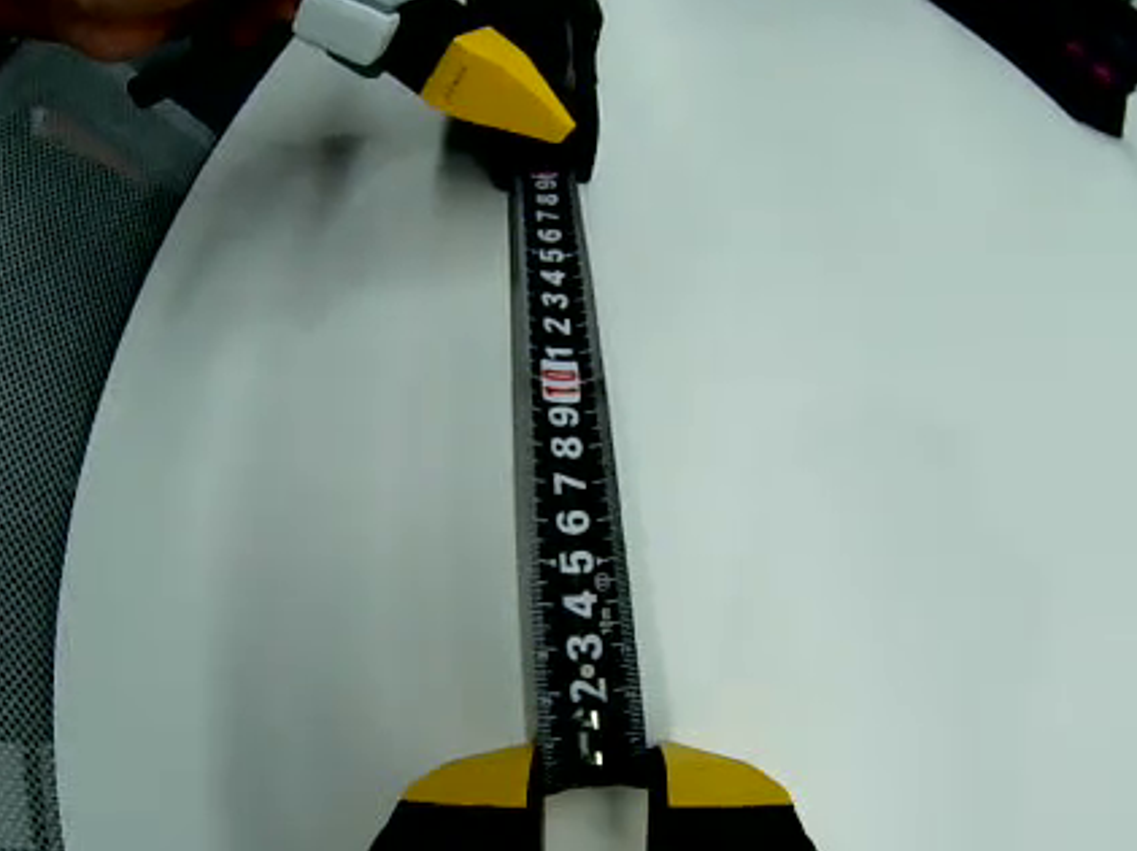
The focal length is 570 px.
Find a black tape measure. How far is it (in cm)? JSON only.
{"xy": [576, 592], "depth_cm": 11.9}
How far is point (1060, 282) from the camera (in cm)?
18.2
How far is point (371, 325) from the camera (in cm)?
17.6
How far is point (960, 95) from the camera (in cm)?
24.0
